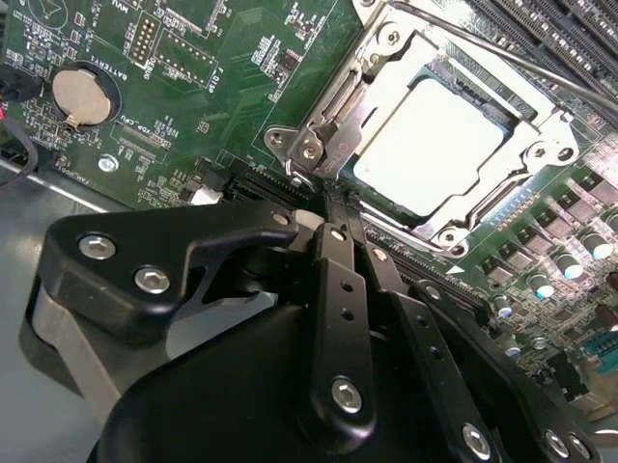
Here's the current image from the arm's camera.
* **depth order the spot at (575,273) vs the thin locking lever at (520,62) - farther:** spot at (575,273)
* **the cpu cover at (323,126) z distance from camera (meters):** 0.137
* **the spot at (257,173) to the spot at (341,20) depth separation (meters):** 0.031
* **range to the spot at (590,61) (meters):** 0.124
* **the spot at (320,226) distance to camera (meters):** 0.123
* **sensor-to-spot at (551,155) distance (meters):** 0.141
